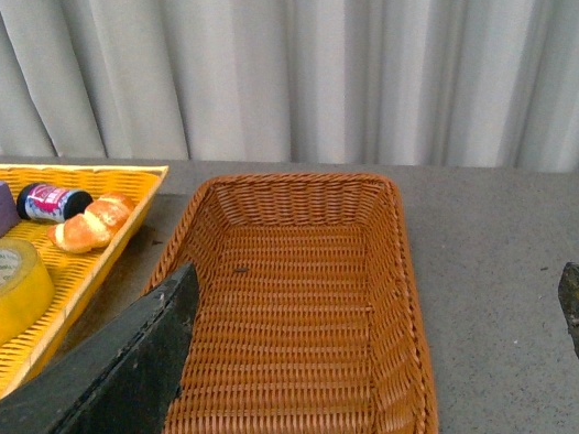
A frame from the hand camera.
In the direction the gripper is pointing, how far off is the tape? 225 millimeters
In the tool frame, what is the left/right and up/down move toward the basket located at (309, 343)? 31 millimeters to the left, 267 millimeters down
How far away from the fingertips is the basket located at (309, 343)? 333 millimeters
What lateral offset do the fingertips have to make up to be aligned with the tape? 308 millimeters to the left
